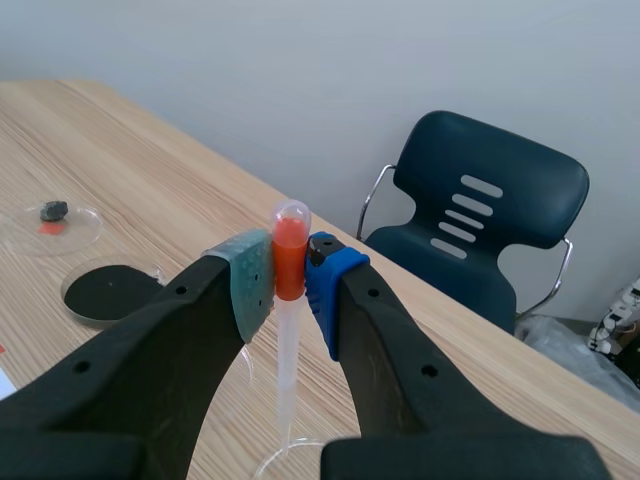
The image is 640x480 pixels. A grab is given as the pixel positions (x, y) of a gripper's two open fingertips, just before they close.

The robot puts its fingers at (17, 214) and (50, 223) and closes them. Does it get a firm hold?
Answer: No

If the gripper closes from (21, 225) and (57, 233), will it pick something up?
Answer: No

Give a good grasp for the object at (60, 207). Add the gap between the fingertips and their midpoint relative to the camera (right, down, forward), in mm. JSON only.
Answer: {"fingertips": [[37, 212], [71, 220]], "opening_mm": 36, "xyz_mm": [-296, -23, 421]}

